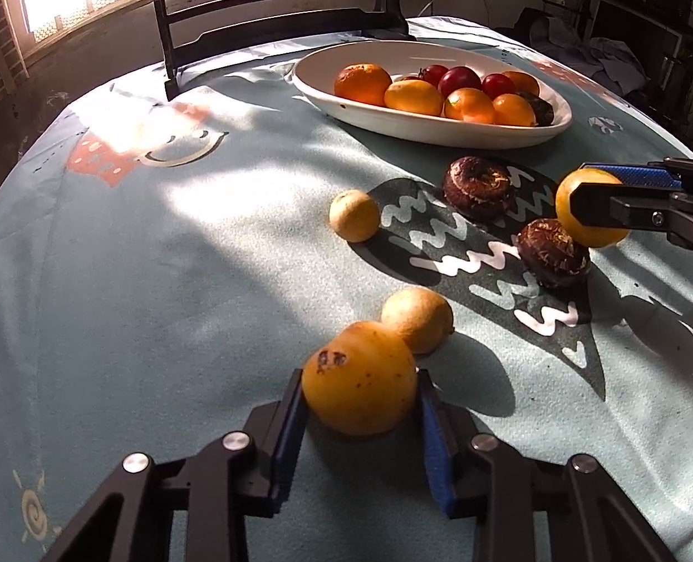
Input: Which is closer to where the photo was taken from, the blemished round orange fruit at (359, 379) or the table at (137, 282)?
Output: The blemished round orange fruit
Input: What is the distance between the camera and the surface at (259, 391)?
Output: 12.6 cm
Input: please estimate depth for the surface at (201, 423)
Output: 11.7 cm
